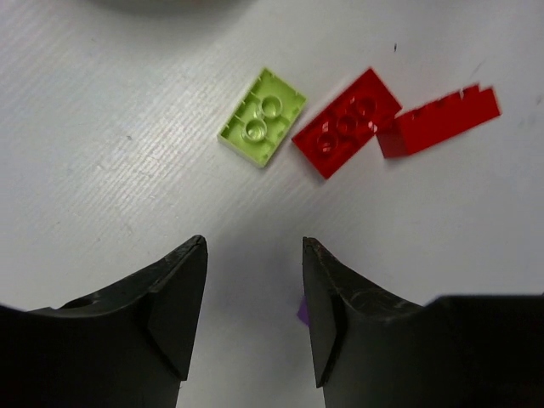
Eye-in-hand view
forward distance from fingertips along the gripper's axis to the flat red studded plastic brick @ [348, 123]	8.2 cm
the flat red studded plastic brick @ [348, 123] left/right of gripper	right
